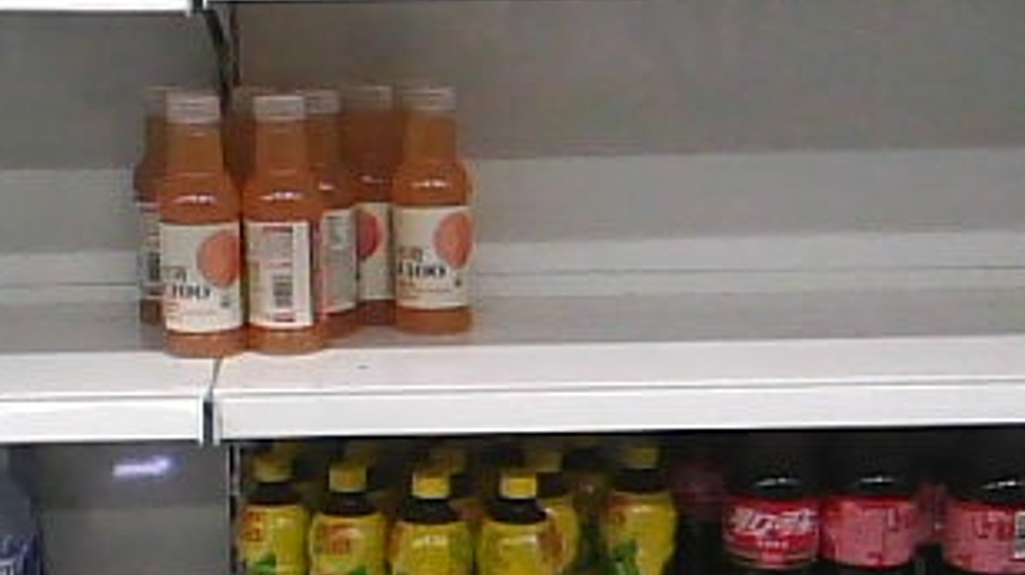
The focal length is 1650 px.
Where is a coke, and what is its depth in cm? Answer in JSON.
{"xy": [770, 486], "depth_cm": 133.1}
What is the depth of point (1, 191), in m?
1.45
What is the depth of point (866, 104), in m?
1.44
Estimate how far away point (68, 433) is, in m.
1.15
